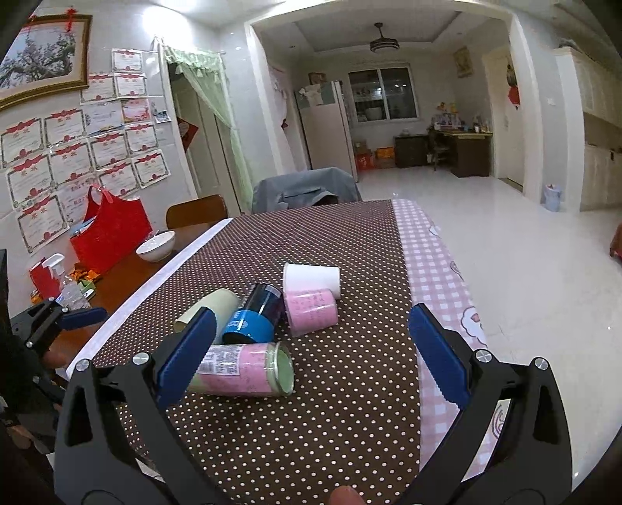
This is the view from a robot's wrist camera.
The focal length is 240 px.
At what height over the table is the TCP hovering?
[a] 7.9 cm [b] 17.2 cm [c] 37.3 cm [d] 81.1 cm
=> [b] 17.2 cm
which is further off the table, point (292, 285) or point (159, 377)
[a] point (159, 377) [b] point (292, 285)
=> [a] point (159, 377)
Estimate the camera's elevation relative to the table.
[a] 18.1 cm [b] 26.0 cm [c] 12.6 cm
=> [b] 26.0 cm
